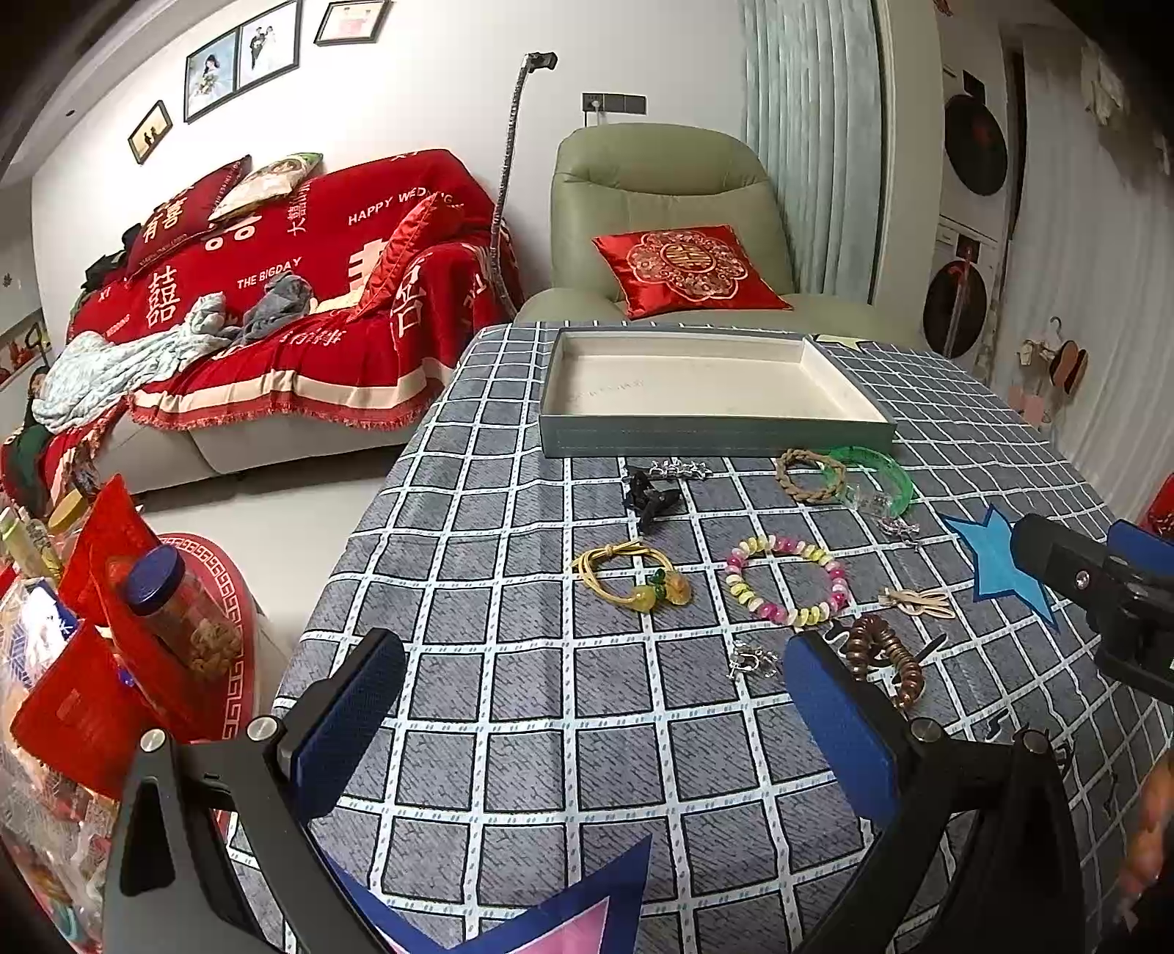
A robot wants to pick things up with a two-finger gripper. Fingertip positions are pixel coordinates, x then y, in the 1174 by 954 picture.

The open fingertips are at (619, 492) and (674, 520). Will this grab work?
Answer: Yes

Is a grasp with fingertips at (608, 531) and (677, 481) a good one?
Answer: Yes

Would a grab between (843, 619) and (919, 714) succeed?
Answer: Yes

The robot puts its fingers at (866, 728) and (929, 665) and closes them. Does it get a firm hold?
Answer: Yes

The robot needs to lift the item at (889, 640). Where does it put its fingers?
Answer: [[844, 616], [922, 715]]

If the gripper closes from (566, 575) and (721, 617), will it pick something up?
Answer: No

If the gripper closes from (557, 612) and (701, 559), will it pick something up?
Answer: Yes

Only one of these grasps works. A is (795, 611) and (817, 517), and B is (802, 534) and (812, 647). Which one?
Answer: B

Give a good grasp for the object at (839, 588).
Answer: [[781, 534], [793, 642]]

